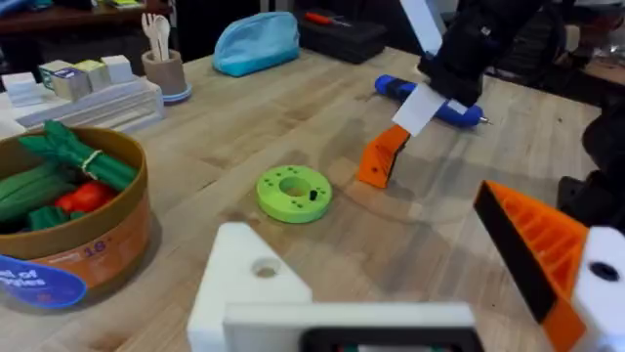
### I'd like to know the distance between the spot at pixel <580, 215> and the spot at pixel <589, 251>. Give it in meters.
I'd say 0.36m.

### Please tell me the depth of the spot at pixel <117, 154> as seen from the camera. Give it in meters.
Estimated at 0.33m.

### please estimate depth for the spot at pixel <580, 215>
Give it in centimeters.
That's 40cm.

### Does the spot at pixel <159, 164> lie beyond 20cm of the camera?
yep

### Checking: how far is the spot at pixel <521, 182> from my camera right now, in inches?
Maybe 20in.

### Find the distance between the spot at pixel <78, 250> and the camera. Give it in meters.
The camera is 0.25m from the spot at pixel <78, 250>.

